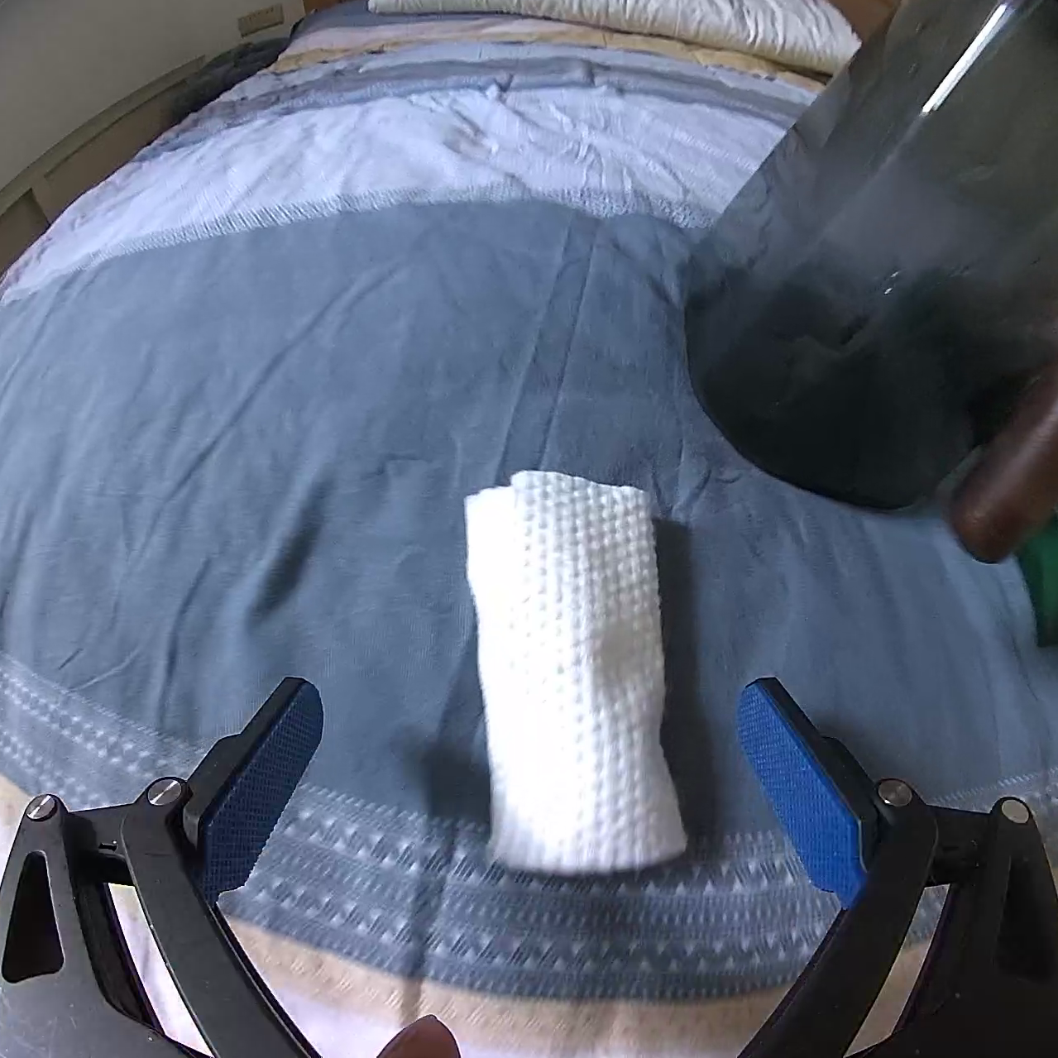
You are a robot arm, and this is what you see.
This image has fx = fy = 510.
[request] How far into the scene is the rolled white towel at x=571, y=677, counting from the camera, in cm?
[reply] around 10.9 cm
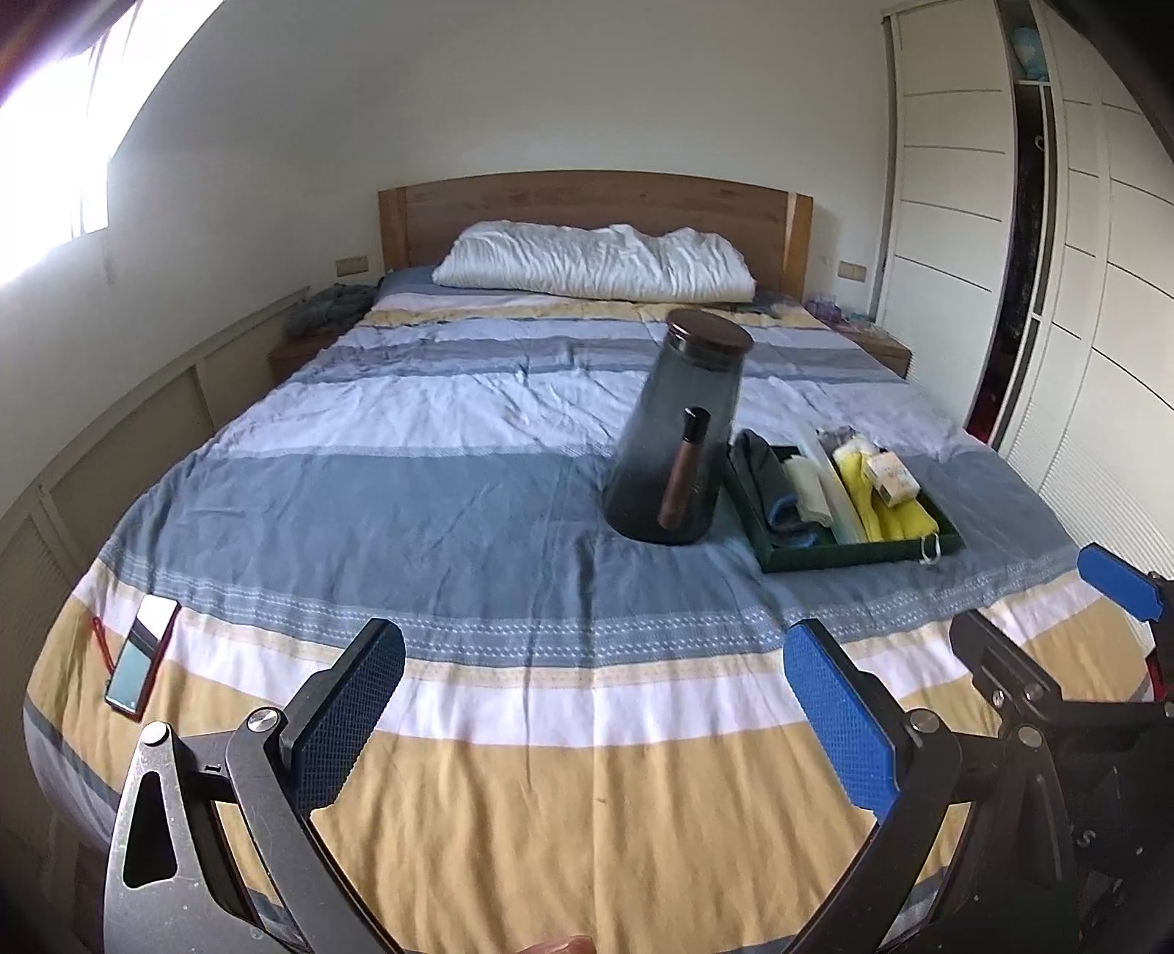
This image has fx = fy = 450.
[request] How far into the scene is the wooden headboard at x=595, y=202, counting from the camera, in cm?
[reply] around 155.9 cm
